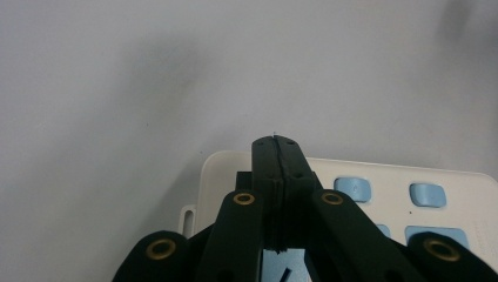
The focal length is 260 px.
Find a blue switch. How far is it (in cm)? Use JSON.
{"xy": [428, 195], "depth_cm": 13.2}
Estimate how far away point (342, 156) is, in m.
0.17
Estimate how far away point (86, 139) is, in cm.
14.6
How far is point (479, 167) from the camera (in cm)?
18.1
